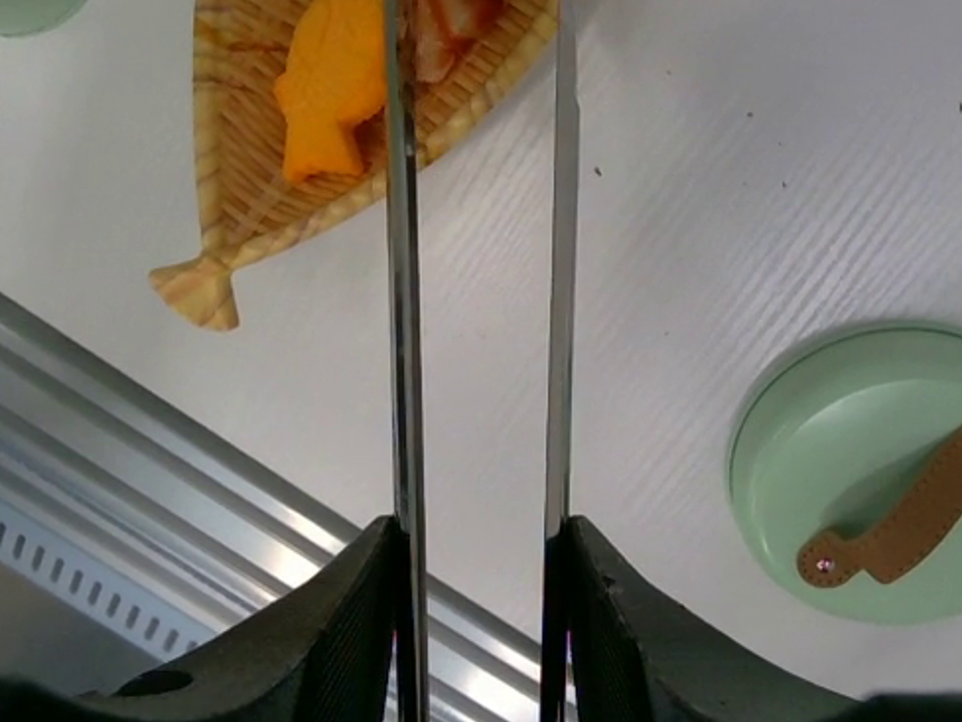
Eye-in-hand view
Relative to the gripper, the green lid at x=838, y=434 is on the right.
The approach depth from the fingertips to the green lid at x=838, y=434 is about 3.0 in.
